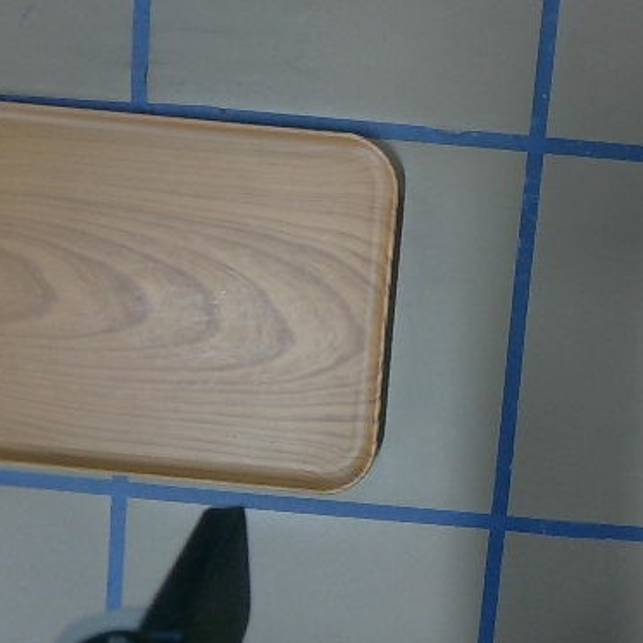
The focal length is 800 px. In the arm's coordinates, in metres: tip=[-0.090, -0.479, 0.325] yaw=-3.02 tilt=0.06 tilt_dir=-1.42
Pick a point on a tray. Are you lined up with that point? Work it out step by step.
Tray: pixel (130, 293)
Going straight down, the gripper lands at: (449, 300)
Error right in the image ~ -0.198 m
Error up in the image ~ 0.009 m
Image right, in the arm's axes = (cos(yaw), sin(yaw)) = (cos(-3.02), sin(-3.02)) = (-0.993, -0.121)
Image up, in the arm's axes = (-sin(yaw), cos(yaw)) = (0.121, -0.993)
Move = error right * image right + error up * image up = -0.198 * (-0.993, -0.121) + 0.009 * (0.121, -0.993) = (0.198, 0.015) m
Target = tip + move = (-0.090, -0.479) + (0.198, 0.015) = (0.108, -0.464) m
Length of the move = sqrt(0.198**2 + 0.015**2) = 0.199 m
Lined up (within 0.02 m)? 0.199 >= 0.02, so no
